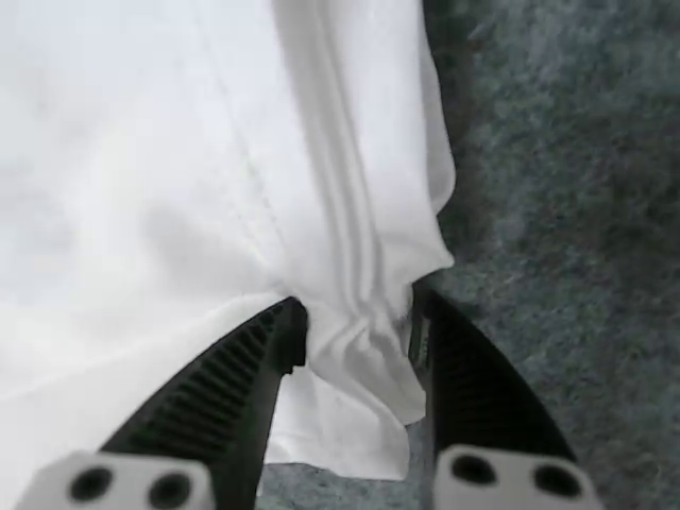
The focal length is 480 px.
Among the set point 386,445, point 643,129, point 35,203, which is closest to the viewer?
point 643,129

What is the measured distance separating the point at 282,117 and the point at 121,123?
1.40 inches

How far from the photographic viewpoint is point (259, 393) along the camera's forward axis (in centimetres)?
9.9

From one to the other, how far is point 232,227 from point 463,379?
61 mm

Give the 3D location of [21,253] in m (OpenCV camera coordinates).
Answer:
(-0.079, 0.001, 0.122)

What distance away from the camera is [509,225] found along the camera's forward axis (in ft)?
0.355

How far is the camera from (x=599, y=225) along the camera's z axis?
106mm

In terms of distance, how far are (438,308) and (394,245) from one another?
0.065 ft

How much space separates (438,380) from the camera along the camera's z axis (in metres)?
0.096

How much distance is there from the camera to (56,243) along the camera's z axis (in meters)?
0.121

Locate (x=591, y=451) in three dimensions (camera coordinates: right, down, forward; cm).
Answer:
(7.8, 6.1, 14.6)

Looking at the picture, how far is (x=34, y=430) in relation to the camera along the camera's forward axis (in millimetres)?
153

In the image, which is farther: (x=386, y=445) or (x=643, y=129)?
(x=386, y=445)

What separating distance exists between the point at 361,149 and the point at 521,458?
0.063m

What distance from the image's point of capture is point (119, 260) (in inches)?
4.72

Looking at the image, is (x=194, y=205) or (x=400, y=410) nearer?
(x=194, y=205)

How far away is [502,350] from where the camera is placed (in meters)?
0.128
